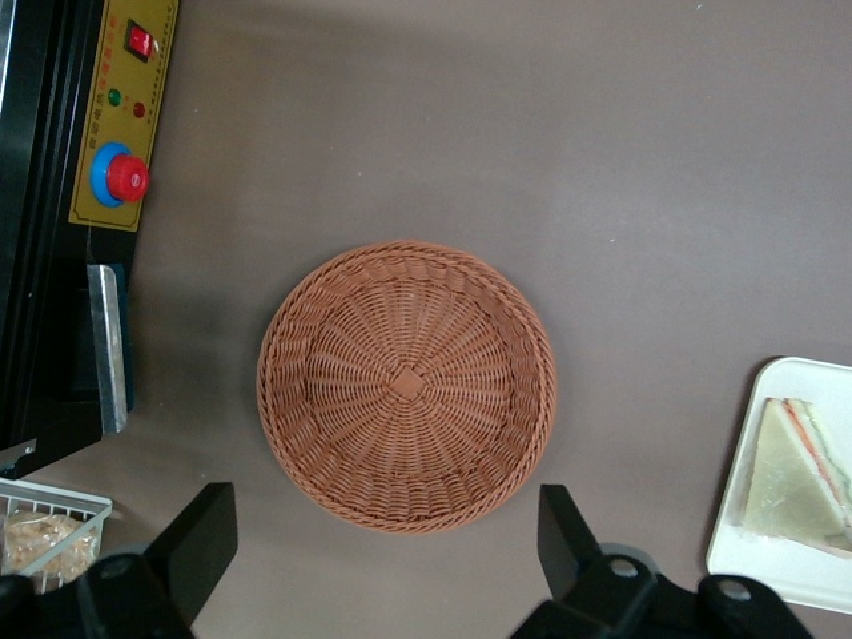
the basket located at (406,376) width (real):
29.2 centimetres
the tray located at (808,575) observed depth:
55.8 centimetres
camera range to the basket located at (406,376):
54.6 centimetres
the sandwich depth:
53.7 centimetres
